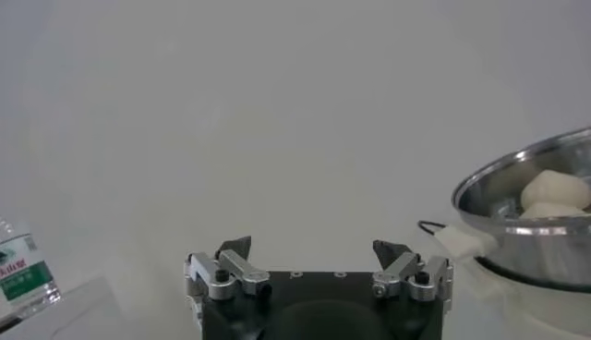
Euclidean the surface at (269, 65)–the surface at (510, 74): 50.4 centimetres
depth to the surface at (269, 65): 67.1 centimetres
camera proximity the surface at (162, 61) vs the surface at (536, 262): The surface at (536, 262)
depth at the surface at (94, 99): 70.4 centimetres
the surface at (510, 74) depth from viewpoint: 62.1 centimetres
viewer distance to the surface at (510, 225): 30.3 centimetres
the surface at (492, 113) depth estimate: 63.0 centimetres
